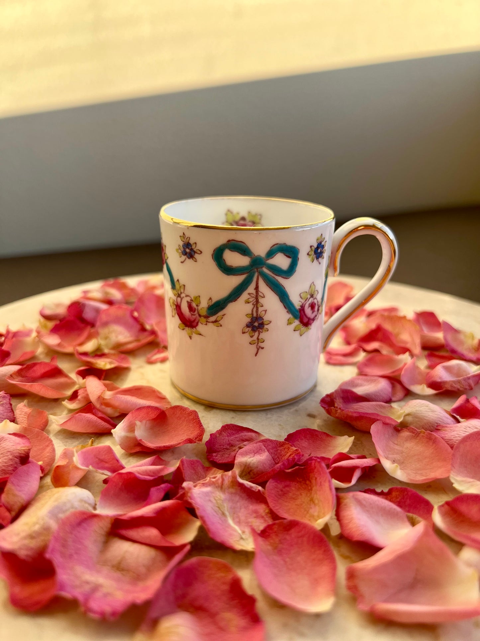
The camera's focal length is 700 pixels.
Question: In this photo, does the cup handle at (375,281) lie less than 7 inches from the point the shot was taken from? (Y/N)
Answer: N

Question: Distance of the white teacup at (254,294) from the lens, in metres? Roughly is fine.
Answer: 0.21

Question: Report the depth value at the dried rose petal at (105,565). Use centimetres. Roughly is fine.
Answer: 16

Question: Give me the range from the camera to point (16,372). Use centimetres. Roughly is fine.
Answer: 24

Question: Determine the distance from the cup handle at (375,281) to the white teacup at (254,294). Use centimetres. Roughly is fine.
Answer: 5

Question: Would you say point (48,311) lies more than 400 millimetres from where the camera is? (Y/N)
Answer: N

